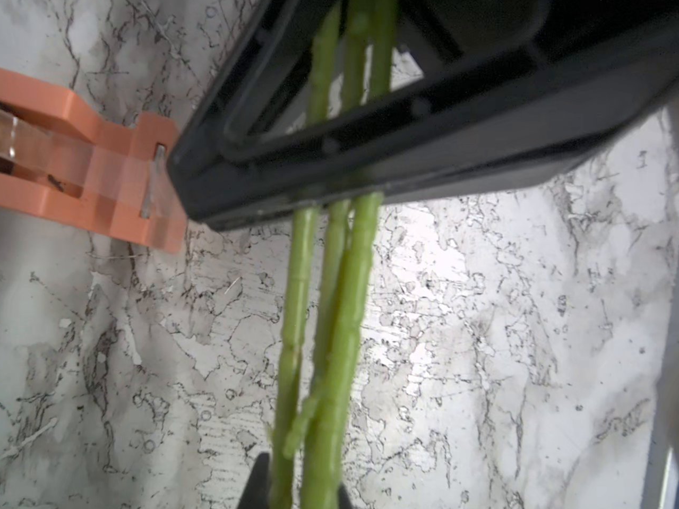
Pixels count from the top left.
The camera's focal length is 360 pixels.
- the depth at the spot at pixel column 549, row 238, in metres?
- 0.221 metres
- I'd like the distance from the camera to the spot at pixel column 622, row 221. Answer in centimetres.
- 23.4 centimetres
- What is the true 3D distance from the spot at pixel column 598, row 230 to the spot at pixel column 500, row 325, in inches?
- 3.1 inches
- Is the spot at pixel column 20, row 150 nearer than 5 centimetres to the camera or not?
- Nope
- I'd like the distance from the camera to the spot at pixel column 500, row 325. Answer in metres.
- 0.210 metres
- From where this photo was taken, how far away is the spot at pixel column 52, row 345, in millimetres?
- 150 millimetres
